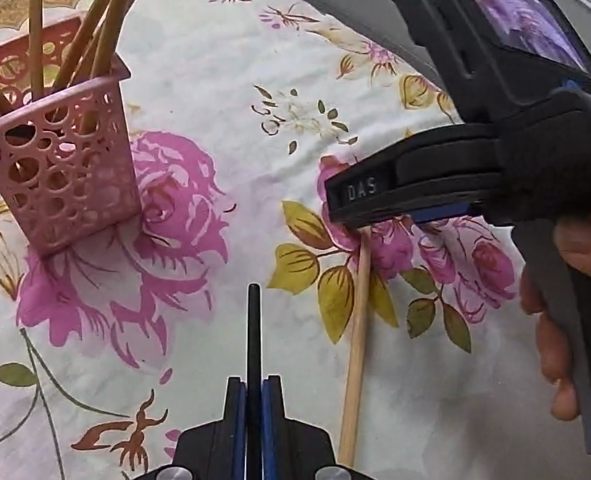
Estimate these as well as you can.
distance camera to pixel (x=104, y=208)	0.23m
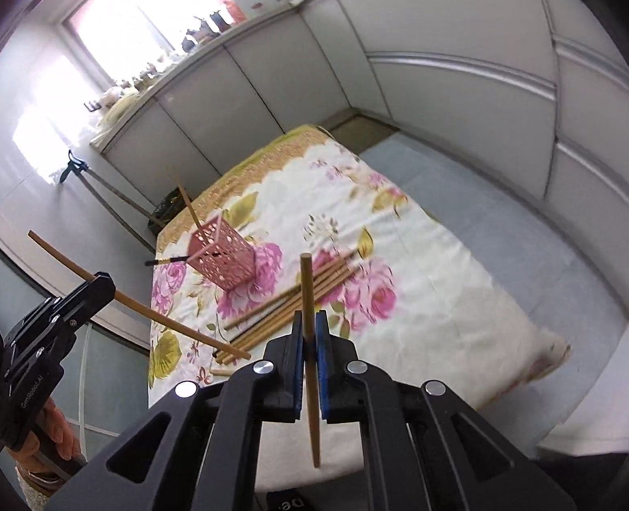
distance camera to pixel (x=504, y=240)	0.53m
